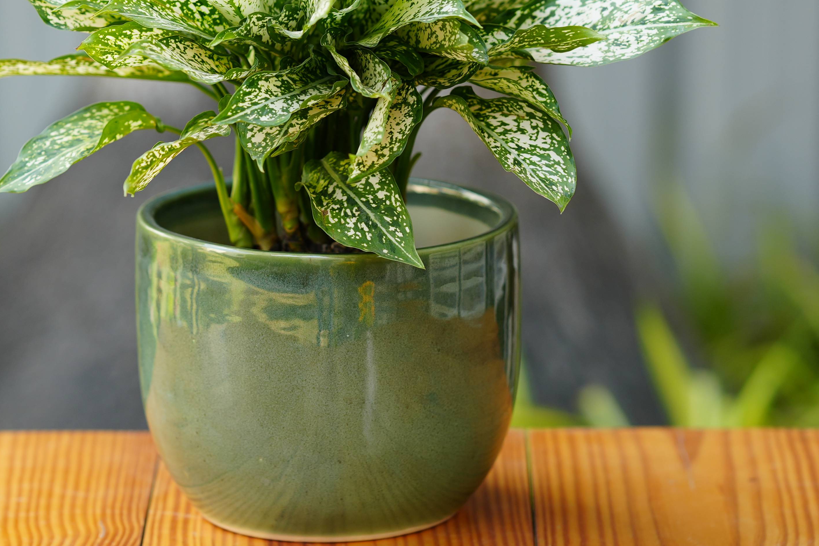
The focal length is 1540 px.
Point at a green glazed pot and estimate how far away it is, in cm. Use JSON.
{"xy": [327, 368], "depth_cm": 68.1}
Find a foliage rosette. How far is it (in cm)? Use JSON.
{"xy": [324, 21], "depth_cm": 66.3}
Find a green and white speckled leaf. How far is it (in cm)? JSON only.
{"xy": [53, 69], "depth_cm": 73.3}
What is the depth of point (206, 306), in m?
0.694
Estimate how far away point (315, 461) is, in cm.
69.3
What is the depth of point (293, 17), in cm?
66.8
